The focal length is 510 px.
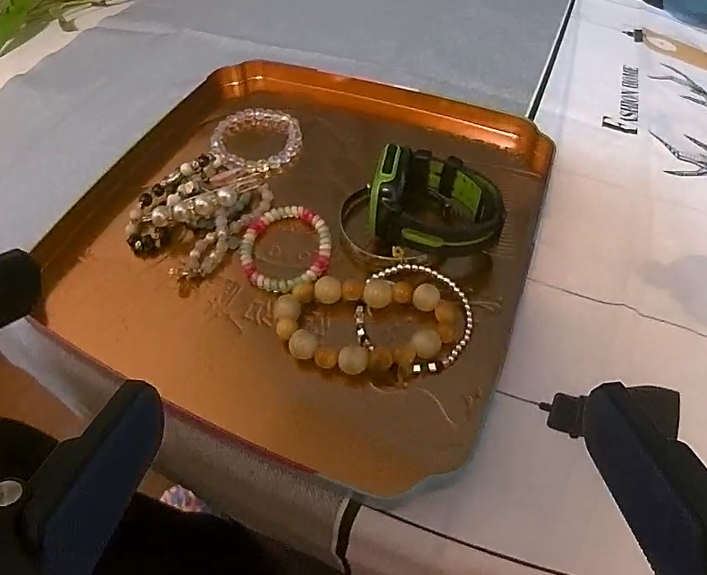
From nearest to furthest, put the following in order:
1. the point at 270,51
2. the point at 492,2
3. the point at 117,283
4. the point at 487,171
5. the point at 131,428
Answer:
1. the point at 131,428
2. the point at 117,283
3. the point at 487,171
4. the point at 270,51
5. the point at 492,2

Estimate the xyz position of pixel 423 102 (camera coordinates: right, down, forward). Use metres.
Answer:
(0.048, -0.125, 0.325)

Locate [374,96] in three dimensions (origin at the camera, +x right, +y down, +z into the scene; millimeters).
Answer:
(14, -133, 338)

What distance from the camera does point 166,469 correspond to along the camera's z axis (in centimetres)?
21.8

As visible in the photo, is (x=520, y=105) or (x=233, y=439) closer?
(x=233, y=439)

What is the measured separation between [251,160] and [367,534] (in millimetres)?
228

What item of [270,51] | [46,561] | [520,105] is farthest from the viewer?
[270,51]

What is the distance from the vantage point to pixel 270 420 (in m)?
0.205

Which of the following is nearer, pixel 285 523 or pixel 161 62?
pixel 285 523

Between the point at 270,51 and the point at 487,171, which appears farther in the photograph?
the point at 270,51

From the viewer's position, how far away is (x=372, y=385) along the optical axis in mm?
213

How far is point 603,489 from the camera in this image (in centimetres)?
17.6

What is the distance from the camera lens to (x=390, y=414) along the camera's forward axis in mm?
205

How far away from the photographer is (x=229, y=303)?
9.55 inches

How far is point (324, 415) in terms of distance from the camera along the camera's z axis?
20.6 centimetres

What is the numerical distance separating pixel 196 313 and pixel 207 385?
0.134 ft

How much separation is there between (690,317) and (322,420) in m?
0.191

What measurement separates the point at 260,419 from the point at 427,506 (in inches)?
3.03

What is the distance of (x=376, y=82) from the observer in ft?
1.089

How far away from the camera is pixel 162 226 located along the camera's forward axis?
0.867 feet

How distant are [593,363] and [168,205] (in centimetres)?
23.9

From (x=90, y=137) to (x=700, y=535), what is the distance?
407 millimetres

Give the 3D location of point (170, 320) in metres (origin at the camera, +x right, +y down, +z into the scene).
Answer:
(-0.089, 0.017, 0.237)
